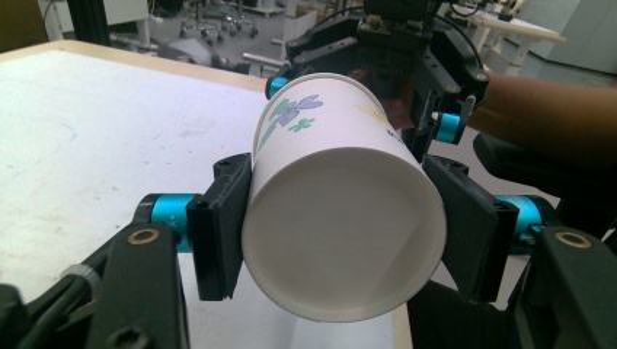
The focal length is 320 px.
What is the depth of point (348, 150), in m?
0.075
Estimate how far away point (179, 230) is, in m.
0.079
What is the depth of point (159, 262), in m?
0.061
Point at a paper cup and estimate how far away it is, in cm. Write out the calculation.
Location: (344, 231)
Edges: (249, 197), (440, 197)
Apparent span = 440 - 249 = 191 px
True span: about 4.8 cm
Distance = focal length * true span / apparent span = 320 * 4.8 / 191 = 8.0 cm
